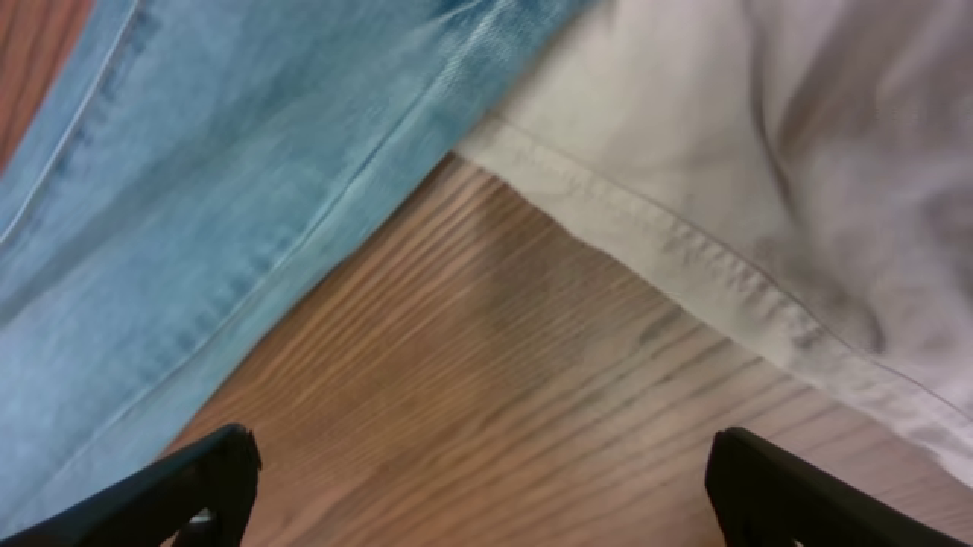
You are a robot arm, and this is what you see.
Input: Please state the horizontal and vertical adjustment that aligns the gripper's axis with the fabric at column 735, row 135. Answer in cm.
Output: right: 7.3; up: 4.8
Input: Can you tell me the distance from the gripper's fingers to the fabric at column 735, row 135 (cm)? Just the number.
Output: 11.5
